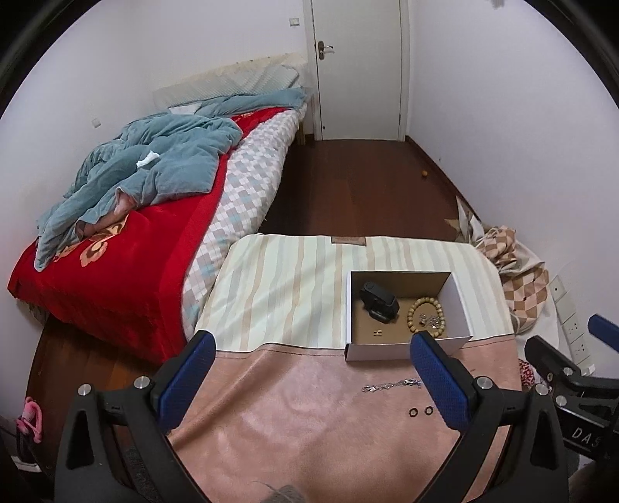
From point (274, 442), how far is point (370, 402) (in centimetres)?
14.4

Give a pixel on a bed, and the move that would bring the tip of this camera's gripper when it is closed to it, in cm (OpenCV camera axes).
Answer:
(116, 240), offset (-53.6, -9.5, 35.8)

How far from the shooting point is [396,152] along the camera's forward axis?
187.9 cm

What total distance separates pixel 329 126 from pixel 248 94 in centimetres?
82.8

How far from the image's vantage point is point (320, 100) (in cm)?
181.9

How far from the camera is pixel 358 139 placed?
209.4cm

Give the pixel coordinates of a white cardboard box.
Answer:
(460, 306)

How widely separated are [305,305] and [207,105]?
2.114 m

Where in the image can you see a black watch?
(379, 302)

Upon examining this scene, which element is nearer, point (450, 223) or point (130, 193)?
point (130, 193)

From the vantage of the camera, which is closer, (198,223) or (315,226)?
(198,223)

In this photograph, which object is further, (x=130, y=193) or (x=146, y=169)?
(x=146, y=169)

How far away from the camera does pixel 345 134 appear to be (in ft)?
6.872

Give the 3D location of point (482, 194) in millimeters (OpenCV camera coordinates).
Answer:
(954, -377, 1033)

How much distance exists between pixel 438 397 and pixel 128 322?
59.3 centimetres

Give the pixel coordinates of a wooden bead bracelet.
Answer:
(424,313)

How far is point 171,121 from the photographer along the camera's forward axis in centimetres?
78.5

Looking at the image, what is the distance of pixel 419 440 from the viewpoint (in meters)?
0.230

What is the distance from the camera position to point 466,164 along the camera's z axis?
1138 mm

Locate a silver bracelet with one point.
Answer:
[391,385]

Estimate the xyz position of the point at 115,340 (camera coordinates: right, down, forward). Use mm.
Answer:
(-577, 230, 494)

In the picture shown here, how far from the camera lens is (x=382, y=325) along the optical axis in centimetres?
36.1
